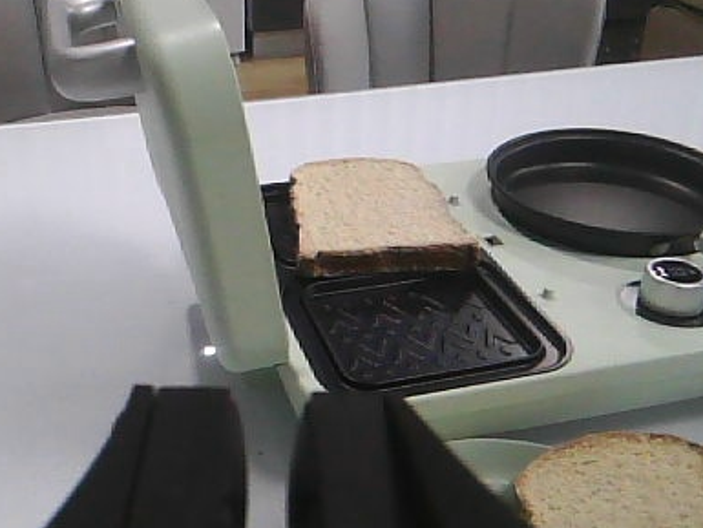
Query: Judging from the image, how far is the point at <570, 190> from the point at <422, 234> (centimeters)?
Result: 15.7 centimeters
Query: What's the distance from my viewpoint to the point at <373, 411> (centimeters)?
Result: 10.9 centimeters
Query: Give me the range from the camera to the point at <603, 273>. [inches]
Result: 21.4 inches
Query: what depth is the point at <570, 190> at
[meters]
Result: 0.650 meters
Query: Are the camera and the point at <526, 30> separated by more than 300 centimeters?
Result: No
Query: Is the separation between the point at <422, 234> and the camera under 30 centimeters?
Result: No
